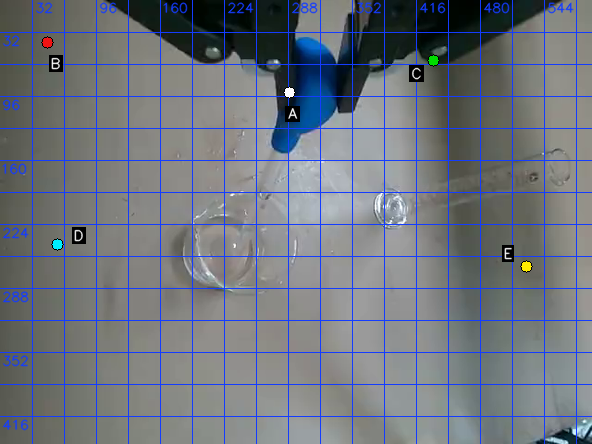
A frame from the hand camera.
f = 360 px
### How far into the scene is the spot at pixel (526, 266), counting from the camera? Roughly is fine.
0.64 metres

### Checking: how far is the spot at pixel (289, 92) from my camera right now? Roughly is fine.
0.13 metres

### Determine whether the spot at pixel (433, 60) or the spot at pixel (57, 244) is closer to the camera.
the spot at pixel (433, 60)

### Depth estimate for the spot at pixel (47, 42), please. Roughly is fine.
0.38 metres

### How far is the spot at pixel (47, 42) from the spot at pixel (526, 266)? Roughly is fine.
0.78 metres

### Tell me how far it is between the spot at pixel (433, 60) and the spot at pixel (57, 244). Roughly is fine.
0.38 metres

